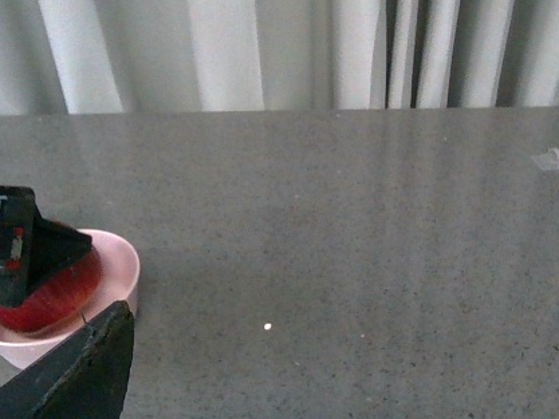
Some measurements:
Q: How much do the fingers need to go left or right to get in line with the bowl at <22, 350> (centimeters)?
A: left 19.1 centimeters
Q: How much do the fingers need to go left or right to get in line with the apple (centimeters)?
A: left 18.6 centimeters
Q: in gripper frame, up/down to the bowl at <22, 350> (centimeters)?
A: down 18.3 centimeters
Q: Distance the end effector must still advance to draw even with the apple (centimeters)?
A: 22.3 centimeters
